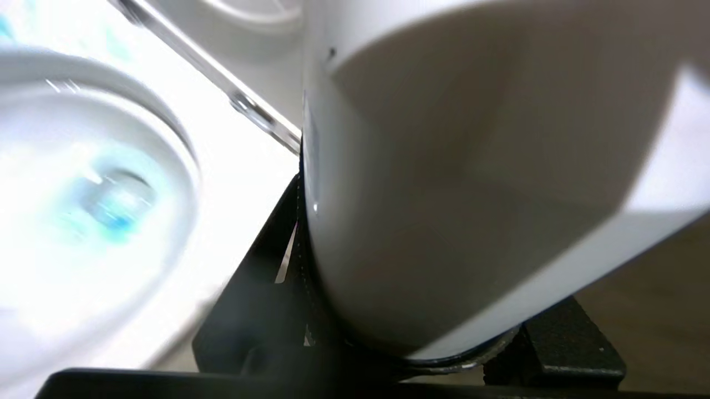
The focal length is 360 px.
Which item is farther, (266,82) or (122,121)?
(122,121)

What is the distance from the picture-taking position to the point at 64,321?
403 millimetres

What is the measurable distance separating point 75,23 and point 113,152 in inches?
7.14

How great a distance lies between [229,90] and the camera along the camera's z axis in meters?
0.38

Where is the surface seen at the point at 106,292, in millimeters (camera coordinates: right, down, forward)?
(-302, 111, 426)

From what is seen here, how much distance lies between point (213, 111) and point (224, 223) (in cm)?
12.2

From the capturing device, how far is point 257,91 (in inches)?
14.16

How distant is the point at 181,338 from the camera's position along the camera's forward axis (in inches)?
14.04

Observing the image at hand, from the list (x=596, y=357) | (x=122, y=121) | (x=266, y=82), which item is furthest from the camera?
(x=122, y=121)

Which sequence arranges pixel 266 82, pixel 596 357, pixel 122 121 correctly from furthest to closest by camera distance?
1. pixel 122 121
2. pixel 266 82
3. pixel 596 357

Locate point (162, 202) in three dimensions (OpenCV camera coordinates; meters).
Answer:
(-0.258, 0.003, 0.472)

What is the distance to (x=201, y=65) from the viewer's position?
1.225 feet

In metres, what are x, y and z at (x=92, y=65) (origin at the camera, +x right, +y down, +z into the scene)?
(-0.272, -0.138, 0.364)

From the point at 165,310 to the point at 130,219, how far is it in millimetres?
211

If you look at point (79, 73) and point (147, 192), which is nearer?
point (79, 73)

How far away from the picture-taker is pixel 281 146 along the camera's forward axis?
0.41 metres

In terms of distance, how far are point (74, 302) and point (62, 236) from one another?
9.7cm

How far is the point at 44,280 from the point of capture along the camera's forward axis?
1.413ft

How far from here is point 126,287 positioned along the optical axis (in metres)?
0.43

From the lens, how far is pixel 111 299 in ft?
1.37

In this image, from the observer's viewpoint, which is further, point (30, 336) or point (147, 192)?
point (147, 192)

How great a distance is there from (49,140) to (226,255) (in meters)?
0.28

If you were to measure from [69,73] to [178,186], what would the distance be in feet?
0.53
